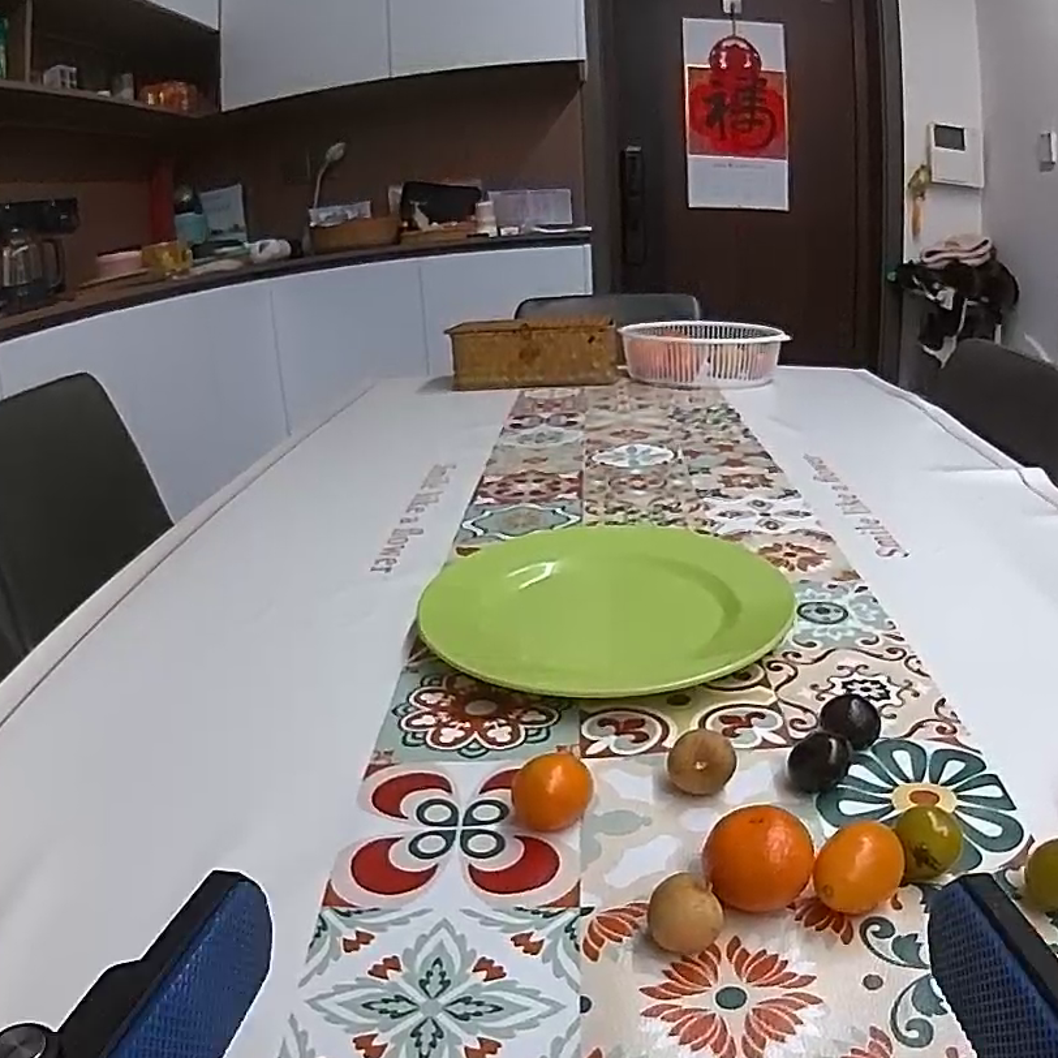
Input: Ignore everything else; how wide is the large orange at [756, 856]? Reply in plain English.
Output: Width-wise, the large orange at [756, 856] comes in at 3.9 centimetres.
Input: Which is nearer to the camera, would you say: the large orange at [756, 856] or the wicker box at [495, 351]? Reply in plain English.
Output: Between the large orange at [756, 856] and the wicker box at [495, 351], the one closer to the camera is the large orange.
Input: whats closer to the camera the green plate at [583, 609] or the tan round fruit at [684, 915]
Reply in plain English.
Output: Measured from the camera, the closer of the green plate at [583, 609] and the tan round fruit at [684, 915] is the tan round fruit.
